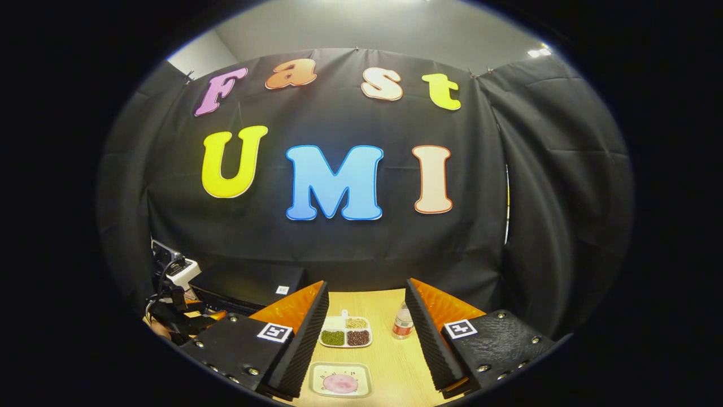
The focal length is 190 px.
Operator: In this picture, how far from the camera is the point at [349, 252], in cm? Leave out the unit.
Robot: 64
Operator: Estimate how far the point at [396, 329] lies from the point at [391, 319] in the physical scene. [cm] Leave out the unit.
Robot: 11
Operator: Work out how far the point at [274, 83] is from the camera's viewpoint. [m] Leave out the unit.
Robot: 0.51
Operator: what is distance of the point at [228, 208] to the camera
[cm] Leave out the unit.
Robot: 54
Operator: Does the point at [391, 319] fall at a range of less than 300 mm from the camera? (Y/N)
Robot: N
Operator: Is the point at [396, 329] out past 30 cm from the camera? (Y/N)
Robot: Y
